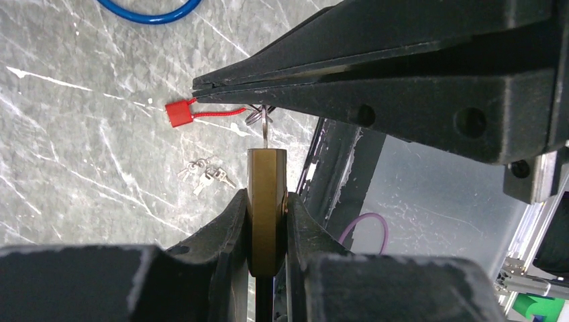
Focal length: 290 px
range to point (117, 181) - 0.432 m
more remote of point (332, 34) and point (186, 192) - Point (186, 192)
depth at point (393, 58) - 0.085 m
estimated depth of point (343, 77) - 0.096 m
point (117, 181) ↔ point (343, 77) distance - 0.435 m
